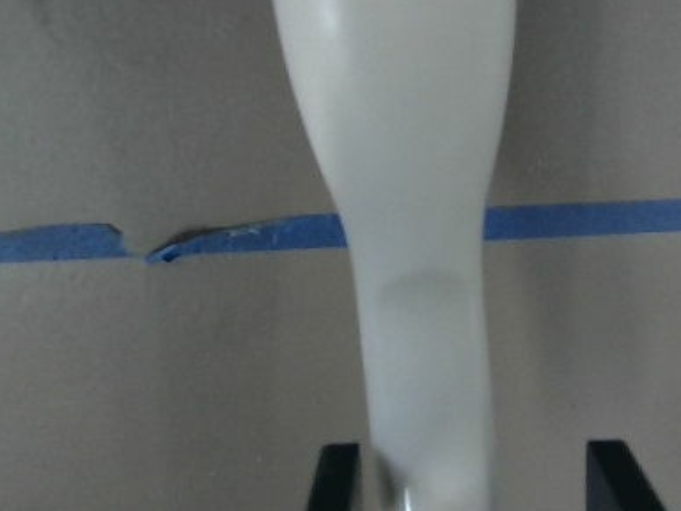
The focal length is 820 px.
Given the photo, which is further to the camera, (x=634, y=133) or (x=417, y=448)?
(x=634, y=133)

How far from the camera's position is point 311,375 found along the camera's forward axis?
22.8 cm

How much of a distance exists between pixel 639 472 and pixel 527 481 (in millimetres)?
121

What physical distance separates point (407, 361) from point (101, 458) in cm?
12.8

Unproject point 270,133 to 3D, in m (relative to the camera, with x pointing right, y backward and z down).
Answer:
(-0.016, -0.187, -0.028)

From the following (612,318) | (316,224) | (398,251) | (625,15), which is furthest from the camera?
(612,318)

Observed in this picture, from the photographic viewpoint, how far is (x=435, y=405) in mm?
148

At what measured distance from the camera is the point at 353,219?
140mm

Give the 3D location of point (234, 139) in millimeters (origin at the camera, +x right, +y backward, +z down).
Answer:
(-24, -188, -26)

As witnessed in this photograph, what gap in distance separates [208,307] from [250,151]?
0.046 meters

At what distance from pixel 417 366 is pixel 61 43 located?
0.327 ft

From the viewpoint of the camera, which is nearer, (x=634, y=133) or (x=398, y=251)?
(x=398, y=251)

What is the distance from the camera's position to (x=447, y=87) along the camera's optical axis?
13.0cm

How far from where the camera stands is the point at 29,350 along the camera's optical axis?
0.218 meters

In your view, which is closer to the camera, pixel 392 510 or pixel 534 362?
pixel 392 510

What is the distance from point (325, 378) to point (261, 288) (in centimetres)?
3.5

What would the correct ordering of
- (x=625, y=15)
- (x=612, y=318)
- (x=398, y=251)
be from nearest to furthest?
(x=398, y=251) < (x=625, y=15) < (x=612, y=318)

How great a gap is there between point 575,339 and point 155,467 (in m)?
0.124

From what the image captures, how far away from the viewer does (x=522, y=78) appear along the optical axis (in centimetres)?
18.1

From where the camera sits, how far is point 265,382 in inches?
8.98

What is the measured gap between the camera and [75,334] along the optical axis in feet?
0.708

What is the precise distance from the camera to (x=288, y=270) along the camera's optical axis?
0.208m

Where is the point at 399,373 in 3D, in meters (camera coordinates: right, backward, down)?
(0.011, -0.147, 0.021)
